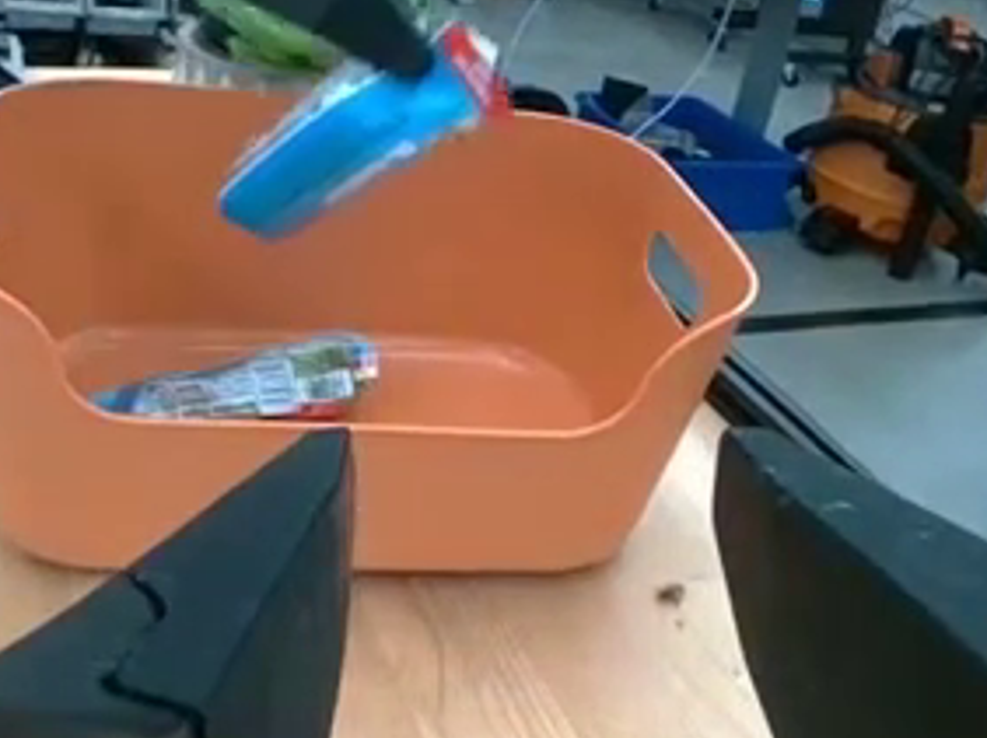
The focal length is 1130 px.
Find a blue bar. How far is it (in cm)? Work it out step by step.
Location: (348, 141)
Edges: (328, 78), (381, 172)
Size in the image = √((381 - 328)² + (172 - 78)²) = 108 px
Actual size ≈ 3.4 cm
Distance from the camera = focal length · actual size / size in the image = 1130 · 3.4 / 108 = 35.6 cm
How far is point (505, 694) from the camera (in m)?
0.360
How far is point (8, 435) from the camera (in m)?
0.342
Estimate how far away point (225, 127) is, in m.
0.470
